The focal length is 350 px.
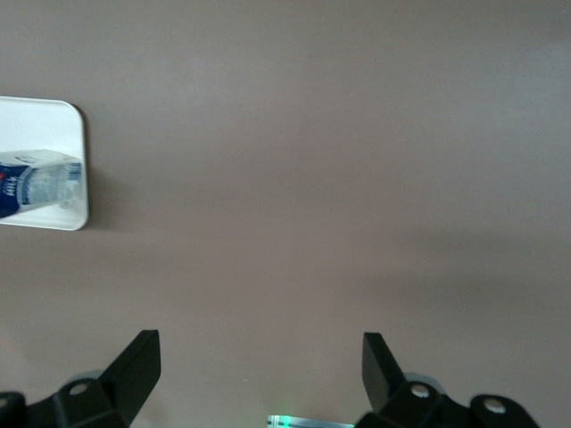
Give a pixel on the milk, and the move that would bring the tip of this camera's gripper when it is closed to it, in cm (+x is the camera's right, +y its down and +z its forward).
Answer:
(40, 184), offset (-36.3, -10.7, 35.3)

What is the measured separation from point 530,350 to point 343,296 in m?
0.333

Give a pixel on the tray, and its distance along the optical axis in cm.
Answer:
[45, 117], 57.5 cm

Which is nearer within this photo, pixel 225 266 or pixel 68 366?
pixel 225 266

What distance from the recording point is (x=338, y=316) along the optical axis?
0.608 m

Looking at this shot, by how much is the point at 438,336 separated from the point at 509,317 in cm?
12.1

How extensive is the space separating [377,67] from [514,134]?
230mm

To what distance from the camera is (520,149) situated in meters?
0.521

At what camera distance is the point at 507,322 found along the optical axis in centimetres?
58.1

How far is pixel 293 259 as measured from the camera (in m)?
0.593

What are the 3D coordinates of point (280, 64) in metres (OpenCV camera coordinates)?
(-0.011, -0.231, 0.527)

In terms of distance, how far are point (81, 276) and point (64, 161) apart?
0.218 metres

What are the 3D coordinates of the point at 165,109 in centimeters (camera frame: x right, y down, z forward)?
(-19.8, -17.2, 55.8)

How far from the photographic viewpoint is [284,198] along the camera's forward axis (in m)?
0.571

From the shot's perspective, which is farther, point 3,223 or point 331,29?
point 3,223

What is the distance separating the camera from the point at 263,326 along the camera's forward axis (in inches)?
24.65

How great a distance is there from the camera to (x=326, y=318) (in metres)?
0.611

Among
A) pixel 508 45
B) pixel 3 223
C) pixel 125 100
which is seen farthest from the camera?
pixel 3 223

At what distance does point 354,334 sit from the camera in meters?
0.612
